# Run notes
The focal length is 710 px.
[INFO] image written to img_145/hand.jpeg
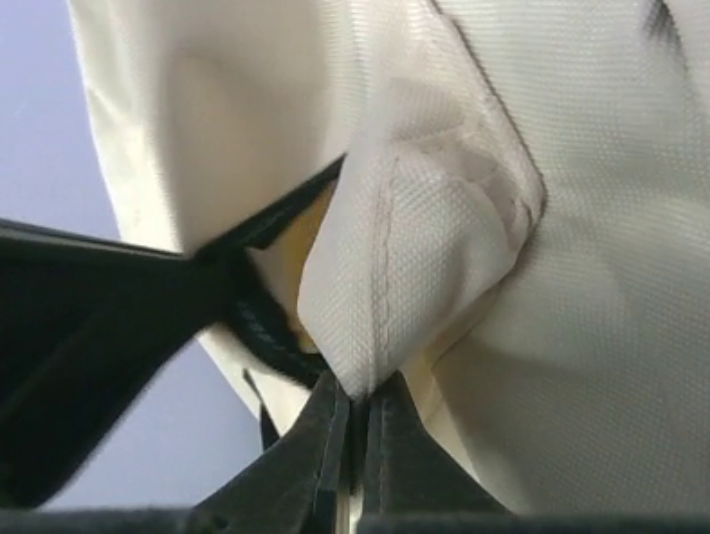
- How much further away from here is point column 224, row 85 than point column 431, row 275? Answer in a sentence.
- How much farther point column 224, row 85 is than point column 431, row 275 from the camera: 5.3 cm.
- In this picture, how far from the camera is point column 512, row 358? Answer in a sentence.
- From the look of it, point column 512, row 358 is 13.6 cm from the camera.
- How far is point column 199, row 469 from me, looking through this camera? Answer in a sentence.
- The estimated depth of point column 199, row 469 from the camera is 60.0 cm.
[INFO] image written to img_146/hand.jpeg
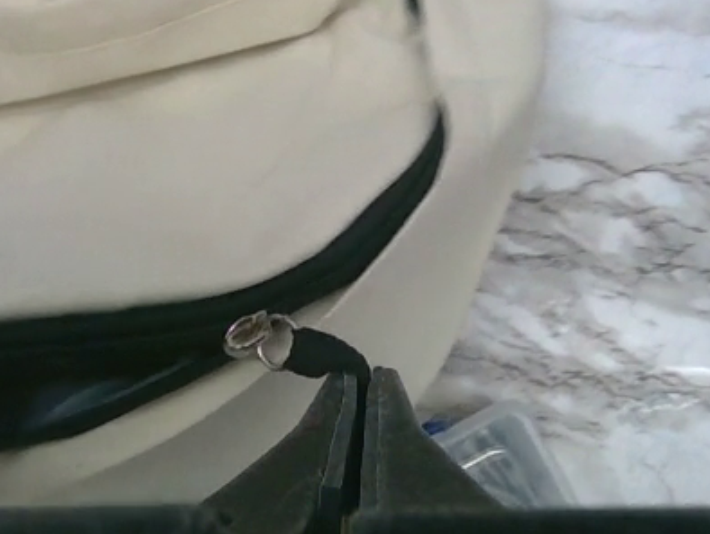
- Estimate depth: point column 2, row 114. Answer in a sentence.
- Point column 2, row 114 appears at a camera distance of 27.6 cm.
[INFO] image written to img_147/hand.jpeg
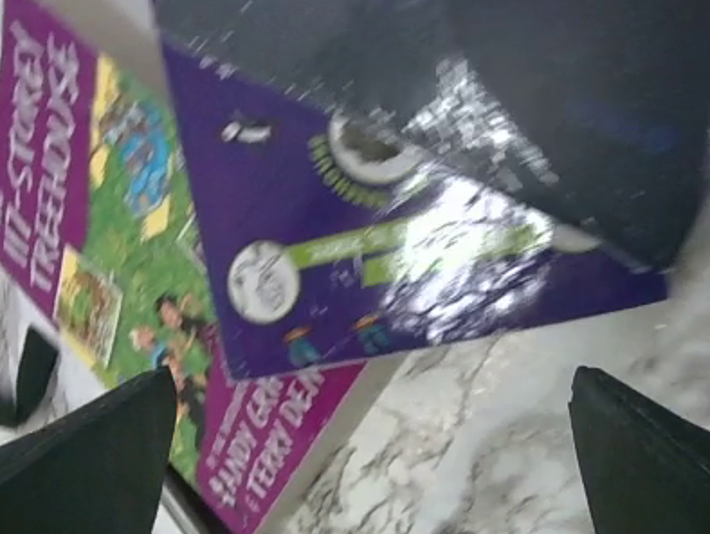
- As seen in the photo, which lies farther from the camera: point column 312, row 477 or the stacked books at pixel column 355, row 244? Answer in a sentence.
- Of point column 312, row 477 and the stacked books at pixel column 355, row 244, the camera is farther from point column 312, row 477.
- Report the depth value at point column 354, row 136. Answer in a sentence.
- The depth of point column 354, row 136 is 19.5 cm.
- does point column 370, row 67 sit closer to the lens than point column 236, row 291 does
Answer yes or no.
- Yes
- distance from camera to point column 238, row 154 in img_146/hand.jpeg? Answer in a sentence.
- Point column 238, row 154 in img_146/hand.jpeg sits 25.7 cm from the camera.
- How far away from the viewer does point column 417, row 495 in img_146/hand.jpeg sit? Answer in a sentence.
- Along the camera's viewing axis, point column 417, row 495 in img_146/hand.jpeg is 8.0 cm out.
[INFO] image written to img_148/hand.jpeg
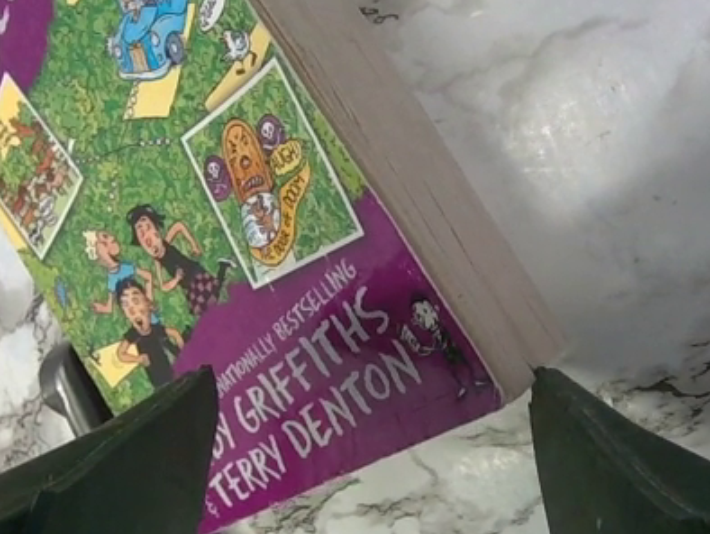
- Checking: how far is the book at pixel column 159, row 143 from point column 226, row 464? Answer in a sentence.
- The real-world distance between the book at pixel column 159, row 143 and point column 226, row 464 is approximately 8.5 cm.
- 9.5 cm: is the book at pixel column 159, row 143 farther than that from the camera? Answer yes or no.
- Yes
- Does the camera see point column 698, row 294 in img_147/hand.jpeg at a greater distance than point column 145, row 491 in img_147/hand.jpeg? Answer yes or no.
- Yes
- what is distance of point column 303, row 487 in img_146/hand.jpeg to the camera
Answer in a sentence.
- The camera is separated from point column 303, row 487 in img_146/hand.jpeg by 8.4 cm.
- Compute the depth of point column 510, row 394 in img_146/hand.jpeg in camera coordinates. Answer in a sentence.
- The estimated depth of point column 510, row 394 in img_146/hand.jpeg from the camera is 28.8 cm.
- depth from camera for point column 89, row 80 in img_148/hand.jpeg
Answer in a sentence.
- From the lens, point column 89, row 80 in img_148/hand.jpeg is about 17.7 cm away.
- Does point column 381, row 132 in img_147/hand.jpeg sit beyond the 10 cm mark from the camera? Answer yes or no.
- Yes
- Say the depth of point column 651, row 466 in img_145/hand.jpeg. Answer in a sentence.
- Point column 651, row 466 in img_145/hand.jpeg is at a depth of 11.3 cm.
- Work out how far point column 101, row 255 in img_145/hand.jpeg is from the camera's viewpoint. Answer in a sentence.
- Point column 101, row 255 in img_145/hand.jpeg lies at roughly 16.1 cm from the camera.
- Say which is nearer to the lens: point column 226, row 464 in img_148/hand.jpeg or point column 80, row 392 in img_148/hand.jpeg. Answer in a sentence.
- Comparing how far point column 226, row 464 in img_148/hand.jpeg and point column 80, row 392 in img_148/hand.jpeg are from the camera, the nearer is point column 226, row 464 in img_148/hand.jpeg.
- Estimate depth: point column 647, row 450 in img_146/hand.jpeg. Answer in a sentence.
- Relative to the camera, point column 647, row 450 in img_146/hand.jpeg sits at a depth of 28.2 cm.
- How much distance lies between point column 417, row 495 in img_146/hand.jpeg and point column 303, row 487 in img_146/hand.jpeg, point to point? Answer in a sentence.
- Measured in 3D, the distance from point column 417, row 495 in img_146/hand.jpeg to point column 303, row 487 in img_146/hand.jpeg is 1.4 cm.
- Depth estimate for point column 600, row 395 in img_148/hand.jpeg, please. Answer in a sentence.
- The picture puts point column 600, row 395 in img_148/hand.jpeg at a depth of 15.2 cm.
